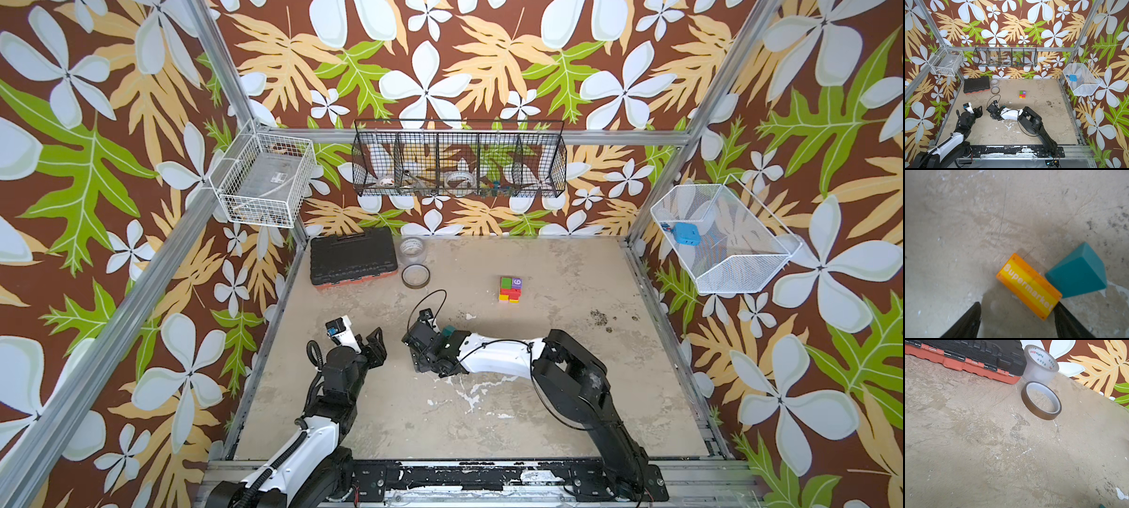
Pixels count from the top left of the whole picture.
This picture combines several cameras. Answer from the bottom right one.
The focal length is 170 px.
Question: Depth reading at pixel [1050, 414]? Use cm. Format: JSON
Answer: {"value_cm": 34.0}

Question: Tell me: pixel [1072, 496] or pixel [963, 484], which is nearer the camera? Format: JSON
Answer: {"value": "pixel [963, 484]"}

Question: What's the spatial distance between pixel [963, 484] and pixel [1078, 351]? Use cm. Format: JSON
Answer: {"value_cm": 48.2}

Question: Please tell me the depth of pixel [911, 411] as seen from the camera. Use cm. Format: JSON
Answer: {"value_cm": 22.4}

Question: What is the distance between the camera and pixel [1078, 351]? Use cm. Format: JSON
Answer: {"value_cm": 51.3}

